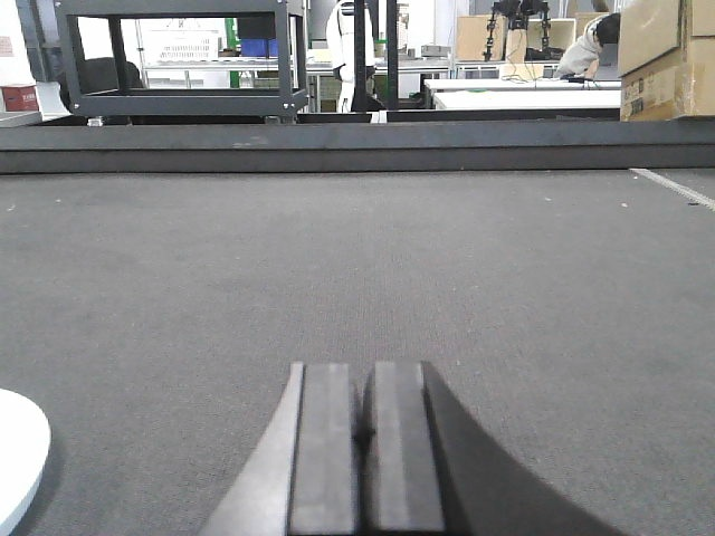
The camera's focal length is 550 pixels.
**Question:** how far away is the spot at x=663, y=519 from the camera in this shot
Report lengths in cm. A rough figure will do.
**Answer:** 27 centimetres

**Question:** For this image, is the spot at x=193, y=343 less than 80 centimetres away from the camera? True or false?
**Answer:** true

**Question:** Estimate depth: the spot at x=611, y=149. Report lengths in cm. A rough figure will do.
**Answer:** 92 centimetres

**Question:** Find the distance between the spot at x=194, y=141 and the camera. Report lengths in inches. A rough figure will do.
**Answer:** 37 inches

